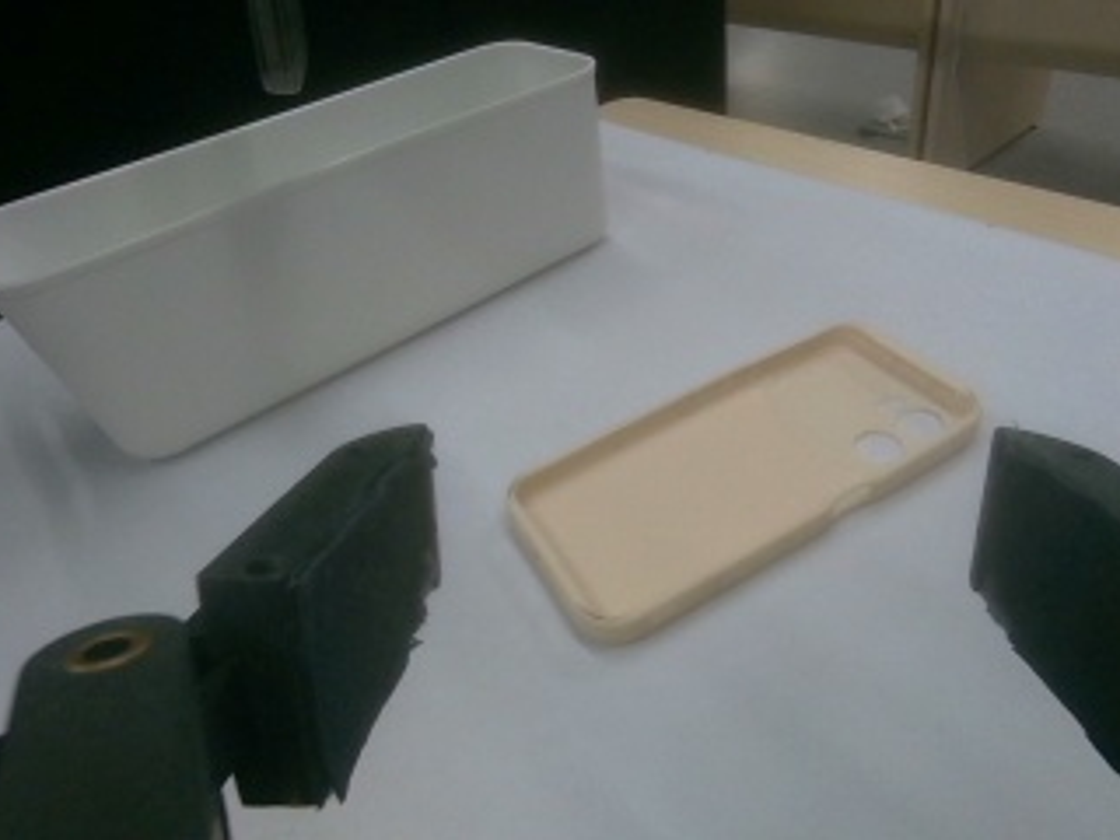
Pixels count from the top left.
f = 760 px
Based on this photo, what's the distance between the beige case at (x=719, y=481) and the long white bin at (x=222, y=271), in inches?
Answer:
8.4
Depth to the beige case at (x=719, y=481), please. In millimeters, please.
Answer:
279
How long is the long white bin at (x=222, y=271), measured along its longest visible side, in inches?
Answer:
10.0
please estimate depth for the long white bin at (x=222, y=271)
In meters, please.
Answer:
0.302
